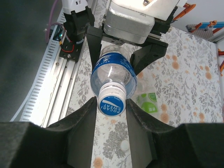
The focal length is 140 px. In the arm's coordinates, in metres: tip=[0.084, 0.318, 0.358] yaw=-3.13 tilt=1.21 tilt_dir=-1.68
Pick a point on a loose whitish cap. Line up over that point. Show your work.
Loose whitish cap: pixel (124, 145)
Spot straight below the gripper: (111, 101)
Error right in the picture ≈ 0.157 m
Error up in the picture ≈ -0.083 m
Picture right, in the arm's axes = (cos(yaw), sin(yaw)) = (cos(-3.13), sin(-3.13)) = (-1.000, -0.012)
Picture up, in the arm's axes = (-sin(yaw), cos(yaw)) = (0.012, -1.000)
Move = error right × picture right + error up × picture up = 0.157 × (-1.000, -0.012) + (-0.083) × (0.012, -1.000) = (-0.158, 0.081) m
New position = tip + move = (0.084, 0.318) + (-0.158, 0.081) = (-0.074, 0.399) m
Distance to move = √((-0.158)² + 0.081²) = 0.178 m
Lined up before moving (within 0.02 m)? 0.178 ≥ 0.02, so no
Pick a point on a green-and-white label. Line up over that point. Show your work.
Green-and-white label: pixel (149, 101)
Spot straight below the gripper: (111, 101)
Error right in the picture ≈ 0.231 m
Error up in the picture ≈ 0.066 m
Picture right, in the arm's axes = (cos(yaw), sin(yaw)) = (cos(-3.13), sin(-3.13)) = (-1.000, -0.012)
Picture up, in the arm's axes = (-sin(yaw), cos(yaw)) = (0.012, -1.000)
Move = error right × picture right + error up × picture up = 0.231 × (-1.000, -0.012) + 0.066 × (0.012, -1.000) = (-0.230, -0.069) m
New position = tip + move = (0.084, 0.318) + (-0.230, -0.069) = (-0.146, 0.249) m
Distance to move = √((-0.230)² + (-0.069)²) = 0.240 m
Lined up before moving (within 0.02 m)? 0.240 ≥ 0.02, so no
